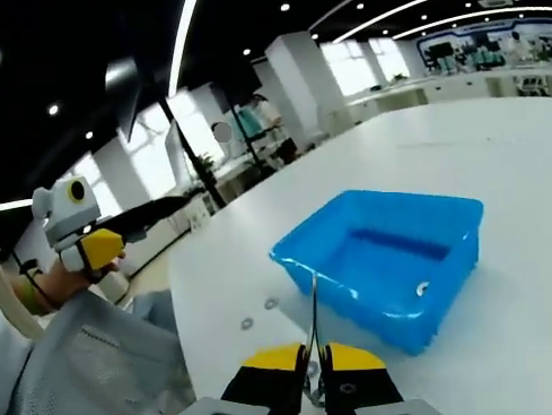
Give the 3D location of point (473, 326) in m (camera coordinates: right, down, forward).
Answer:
(0.130, 0.078, 0.103)

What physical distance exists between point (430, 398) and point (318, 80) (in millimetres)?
4420

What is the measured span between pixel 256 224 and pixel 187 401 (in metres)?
0.35

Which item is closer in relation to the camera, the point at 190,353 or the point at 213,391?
the point at 213,391

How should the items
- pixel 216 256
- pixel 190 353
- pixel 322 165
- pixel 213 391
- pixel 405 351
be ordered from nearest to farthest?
1. pixel 405 351
2. pixel 213 391
3. pixel 190 353
4. pixel 216 256
5. pixel 322 165

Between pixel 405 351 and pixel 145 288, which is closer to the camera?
pixel 405 351

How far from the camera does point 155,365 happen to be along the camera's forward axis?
208mm

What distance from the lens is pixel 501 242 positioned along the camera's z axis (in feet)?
0.46

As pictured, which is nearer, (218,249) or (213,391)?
(213,391)

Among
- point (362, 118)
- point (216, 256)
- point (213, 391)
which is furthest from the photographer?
point (362, 118)

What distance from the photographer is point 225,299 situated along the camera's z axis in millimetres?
298

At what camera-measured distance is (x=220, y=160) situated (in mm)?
4334

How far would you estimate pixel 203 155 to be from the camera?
10.781 ft

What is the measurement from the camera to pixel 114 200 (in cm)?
355.7

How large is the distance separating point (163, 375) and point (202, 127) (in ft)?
14.63

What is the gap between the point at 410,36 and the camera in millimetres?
4952

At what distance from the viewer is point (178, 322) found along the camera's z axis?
0.989 feet

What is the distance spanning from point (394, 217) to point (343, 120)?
4.09 metres

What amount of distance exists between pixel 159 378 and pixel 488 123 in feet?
2.51

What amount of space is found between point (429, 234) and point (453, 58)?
591.7cm

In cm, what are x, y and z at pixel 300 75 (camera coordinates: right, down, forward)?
(34.1, -225.6, 360.5)

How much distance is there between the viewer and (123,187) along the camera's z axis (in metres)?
3.62

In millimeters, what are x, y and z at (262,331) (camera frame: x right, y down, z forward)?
(-17, 121, 212)
